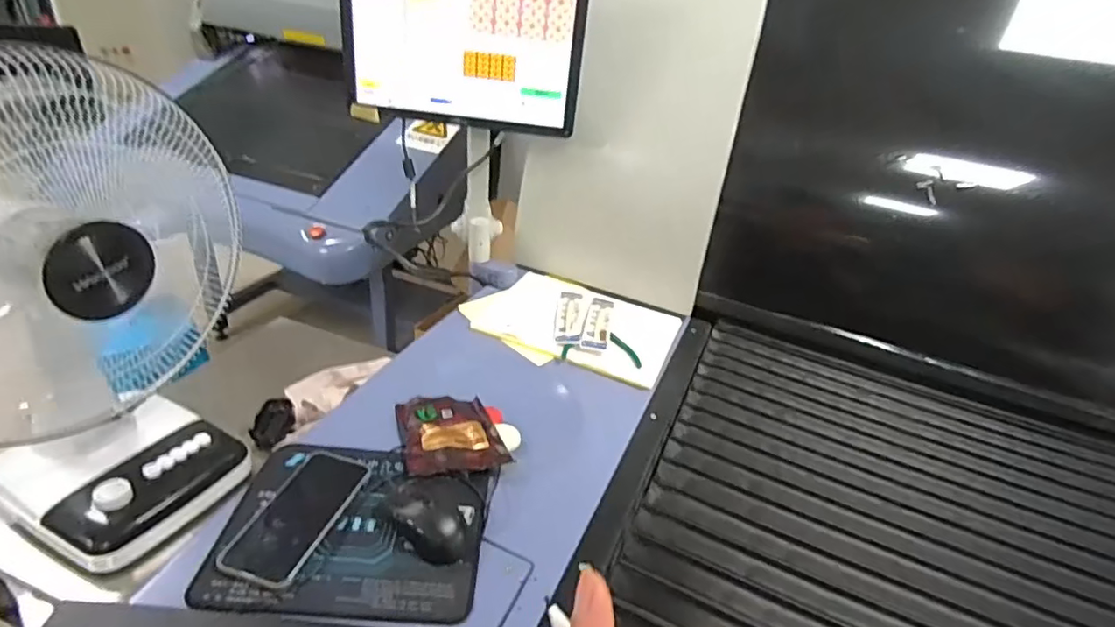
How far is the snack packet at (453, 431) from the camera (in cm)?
74.4
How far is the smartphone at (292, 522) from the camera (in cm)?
60.6
